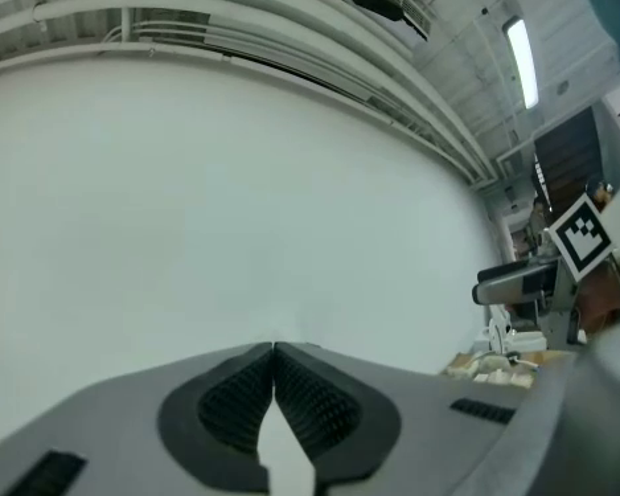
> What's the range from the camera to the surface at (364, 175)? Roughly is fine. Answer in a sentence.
Judging by eye, the surface at (364, 175) is 111 cm from the camera.
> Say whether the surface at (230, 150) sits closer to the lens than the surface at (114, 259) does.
No
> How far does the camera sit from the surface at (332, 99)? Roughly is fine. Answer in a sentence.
The surface at (332, 99) sits 126 cm from the camera.
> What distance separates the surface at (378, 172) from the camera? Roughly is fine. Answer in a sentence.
The distance between the camera and the surface at (378, 172) comes out to 121 cm.
